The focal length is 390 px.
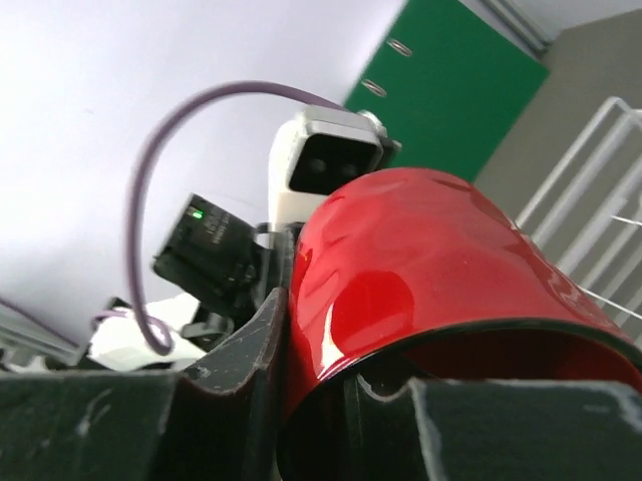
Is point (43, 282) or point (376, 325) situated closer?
point (376, 325)

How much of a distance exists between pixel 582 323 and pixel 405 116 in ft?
2.223

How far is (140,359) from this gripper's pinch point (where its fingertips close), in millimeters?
350

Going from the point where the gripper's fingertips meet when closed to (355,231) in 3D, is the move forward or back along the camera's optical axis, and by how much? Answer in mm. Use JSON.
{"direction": "back", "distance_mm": 33}

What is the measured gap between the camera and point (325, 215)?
0.133 m

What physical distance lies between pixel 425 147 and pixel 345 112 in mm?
549

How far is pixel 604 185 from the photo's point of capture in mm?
497

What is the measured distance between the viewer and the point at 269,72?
2.349 feet

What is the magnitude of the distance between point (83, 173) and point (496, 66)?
763mm

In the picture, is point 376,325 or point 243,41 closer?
point 376,325

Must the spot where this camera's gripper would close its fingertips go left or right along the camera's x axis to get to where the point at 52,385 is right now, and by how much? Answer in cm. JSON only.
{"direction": "left", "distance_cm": 1.9}

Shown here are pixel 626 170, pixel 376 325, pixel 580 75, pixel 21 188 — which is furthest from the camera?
pixel 21 188

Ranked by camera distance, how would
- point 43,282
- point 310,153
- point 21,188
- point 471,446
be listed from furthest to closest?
point 43,282 → point 21,188 → point 310,153 → point 471,446

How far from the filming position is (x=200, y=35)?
676mm

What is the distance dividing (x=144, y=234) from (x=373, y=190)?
0.727 metres

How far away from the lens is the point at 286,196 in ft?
0.713

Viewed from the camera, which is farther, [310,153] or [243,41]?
[243,41]

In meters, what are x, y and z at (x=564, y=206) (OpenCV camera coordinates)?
(0.255, -0.039, 0.408)

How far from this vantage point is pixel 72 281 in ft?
2.468

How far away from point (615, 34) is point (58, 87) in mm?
909

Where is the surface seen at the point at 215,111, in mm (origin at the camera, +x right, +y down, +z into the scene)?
(-195, -243, 721)

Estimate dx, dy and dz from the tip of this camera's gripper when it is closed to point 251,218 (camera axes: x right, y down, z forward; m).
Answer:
(-0.137, -0.070, 0.647)

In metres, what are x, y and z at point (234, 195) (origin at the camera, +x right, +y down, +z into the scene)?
(-0.171, -0.094, 0.775)

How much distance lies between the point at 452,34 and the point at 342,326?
737mm

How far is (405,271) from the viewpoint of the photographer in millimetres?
93

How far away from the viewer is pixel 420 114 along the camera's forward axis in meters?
0.704

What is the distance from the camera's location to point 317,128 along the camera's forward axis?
194 mm
